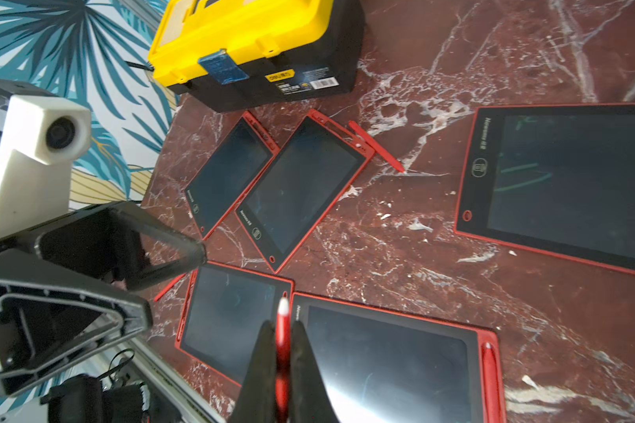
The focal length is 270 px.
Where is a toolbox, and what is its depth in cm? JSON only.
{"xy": [259, 38], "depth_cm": 34.1}
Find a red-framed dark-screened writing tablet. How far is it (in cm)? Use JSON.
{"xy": [233, 297], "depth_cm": 42.7}
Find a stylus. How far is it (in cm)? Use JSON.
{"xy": [359, 130], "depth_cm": 39.2}
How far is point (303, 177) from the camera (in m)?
0.424
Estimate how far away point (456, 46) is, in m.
0.351
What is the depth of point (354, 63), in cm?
41.8
